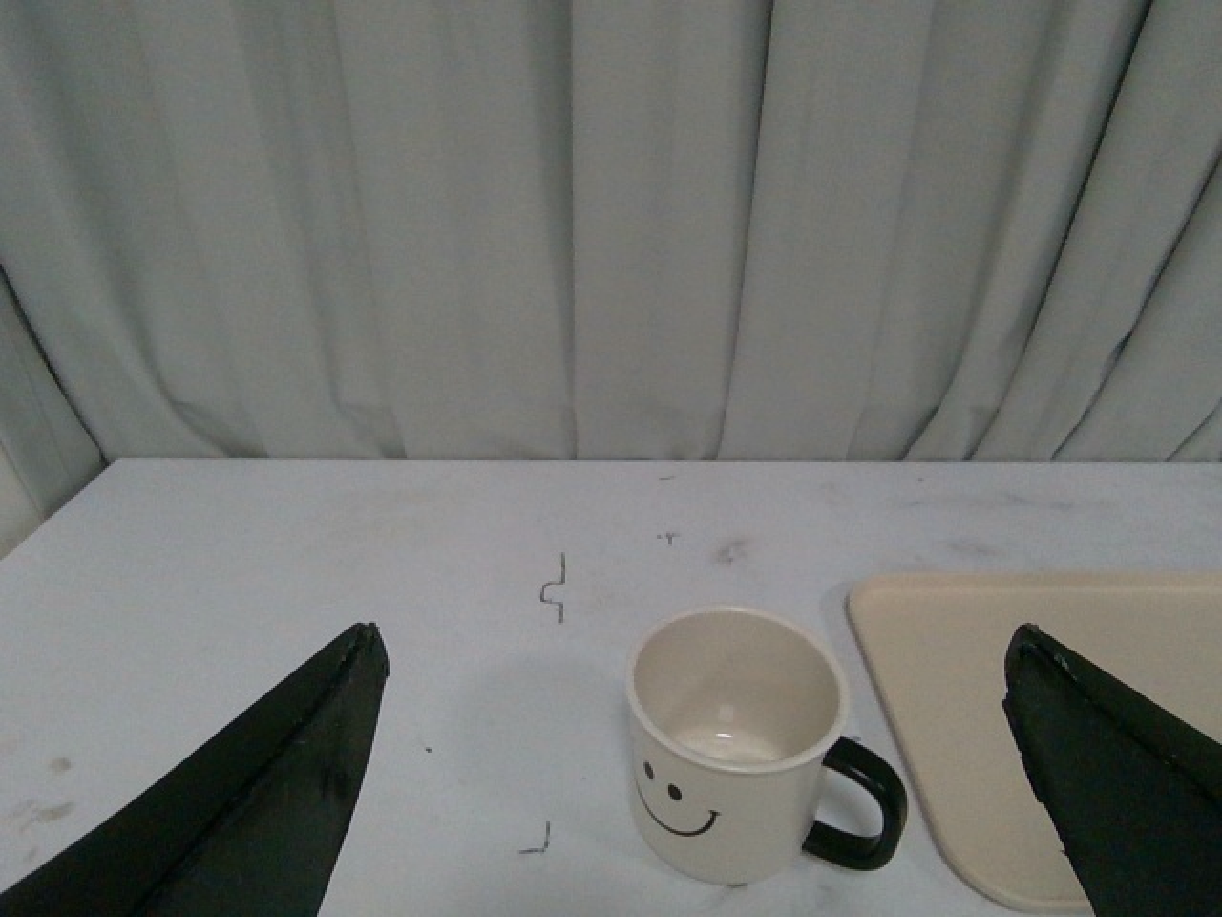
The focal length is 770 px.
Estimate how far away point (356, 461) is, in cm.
65.3
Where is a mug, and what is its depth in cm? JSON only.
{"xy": [734, 776], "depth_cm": 28.8}
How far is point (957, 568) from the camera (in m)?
0.528
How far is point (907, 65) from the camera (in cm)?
45.7
